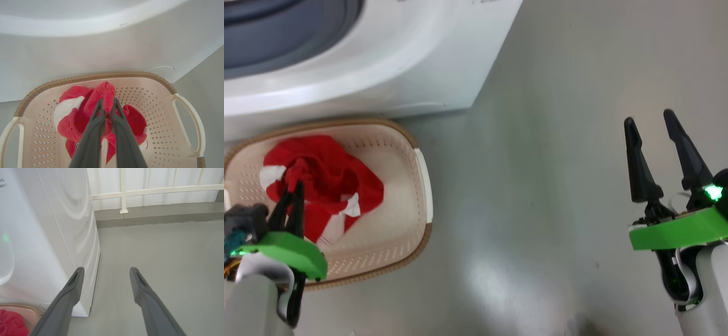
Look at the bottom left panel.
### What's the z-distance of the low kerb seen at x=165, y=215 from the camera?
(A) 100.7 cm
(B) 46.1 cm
A

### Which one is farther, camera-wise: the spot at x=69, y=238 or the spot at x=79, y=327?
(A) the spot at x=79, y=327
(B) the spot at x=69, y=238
A

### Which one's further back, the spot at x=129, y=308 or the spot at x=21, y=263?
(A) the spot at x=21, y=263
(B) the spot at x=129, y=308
B

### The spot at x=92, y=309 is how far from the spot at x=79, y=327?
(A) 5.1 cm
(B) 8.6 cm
B

